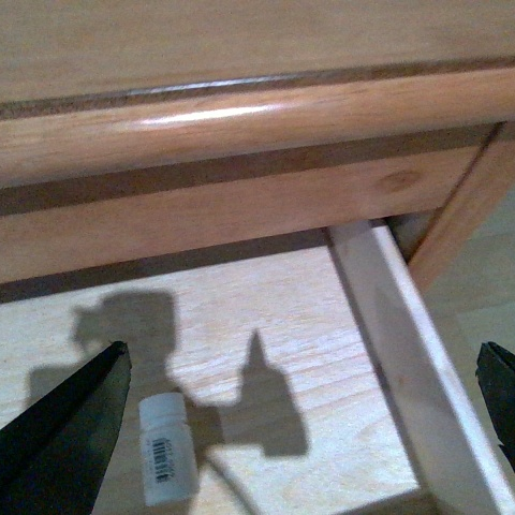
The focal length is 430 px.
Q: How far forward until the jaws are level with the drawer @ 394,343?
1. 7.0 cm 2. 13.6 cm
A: 2
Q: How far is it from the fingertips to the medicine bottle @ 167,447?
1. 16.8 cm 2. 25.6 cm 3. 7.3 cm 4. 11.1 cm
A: 1
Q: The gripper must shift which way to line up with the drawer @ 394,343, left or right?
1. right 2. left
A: 1
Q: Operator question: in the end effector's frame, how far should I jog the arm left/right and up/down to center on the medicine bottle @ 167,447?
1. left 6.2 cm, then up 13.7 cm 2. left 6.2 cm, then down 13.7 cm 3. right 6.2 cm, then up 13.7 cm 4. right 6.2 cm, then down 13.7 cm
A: 2
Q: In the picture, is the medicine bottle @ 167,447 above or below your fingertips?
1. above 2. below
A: 2
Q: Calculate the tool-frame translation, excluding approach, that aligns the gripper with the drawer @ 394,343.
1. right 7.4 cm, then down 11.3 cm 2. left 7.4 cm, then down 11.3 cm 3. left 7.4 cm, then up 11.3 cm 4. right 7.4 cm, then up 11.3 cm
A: 1
